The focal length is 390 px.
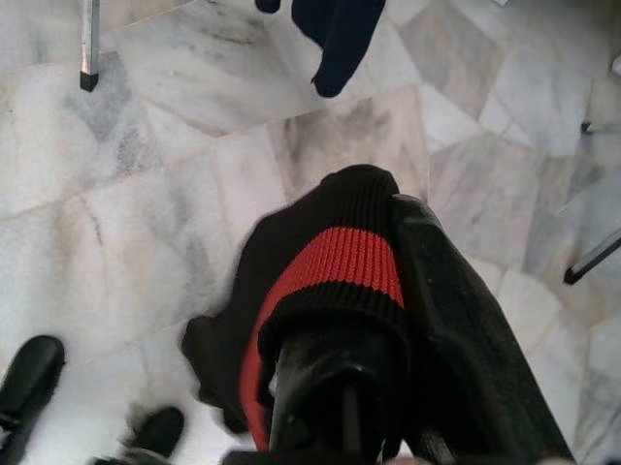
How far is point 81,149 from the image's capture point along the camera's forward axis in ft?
2.23

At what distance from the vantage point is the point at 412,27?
0.94 m

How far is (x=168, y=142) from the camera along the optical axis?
719 millimetres

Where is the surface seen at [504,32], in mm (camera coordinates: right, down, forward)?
(494, -508, 1003)

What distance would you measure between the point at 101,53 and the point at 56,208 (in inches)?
12.10

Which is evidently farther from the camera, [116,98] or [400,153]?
[400,153]

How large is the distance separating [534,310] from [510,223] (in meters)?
0.19

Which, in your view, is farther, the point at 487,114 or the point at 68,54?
the point at 487,114

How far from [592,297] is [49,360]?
106.2 centimetres

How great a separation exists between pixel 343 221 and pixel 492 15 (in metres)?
1.18

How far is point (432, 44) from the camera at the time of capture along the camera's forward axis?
94.1 centimetres

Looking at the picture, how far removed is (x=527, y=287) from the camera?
84.8cm

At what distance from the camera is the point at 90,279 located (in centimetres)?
63.5

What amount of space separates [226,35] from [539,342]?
923mm

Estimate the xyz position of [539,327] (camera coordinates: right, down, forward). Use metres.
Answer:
(0.485, 0.210, 0.836)

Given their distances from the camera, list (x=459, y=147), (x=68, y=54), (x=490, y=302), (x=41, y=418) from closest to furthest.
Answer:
(x=490, y=302) → (x=41, y=418) → (x=68, y=54) → (x=459, y=147)

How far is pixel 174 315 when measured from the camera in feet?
2.14

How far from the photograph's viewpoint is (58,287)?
2.041 feet

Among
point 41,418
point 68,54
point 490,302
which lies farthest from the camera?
point 68,54

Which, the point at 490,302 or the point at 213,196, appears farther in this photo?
the point at 213,196

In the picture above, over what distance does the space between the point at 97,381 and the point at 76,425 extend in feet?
0.22

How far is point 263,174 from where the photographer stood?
75.0 centimetres

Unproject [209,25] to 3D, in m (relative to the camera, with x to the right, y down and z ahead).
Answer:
(-0.212, -0.423, 0.808)
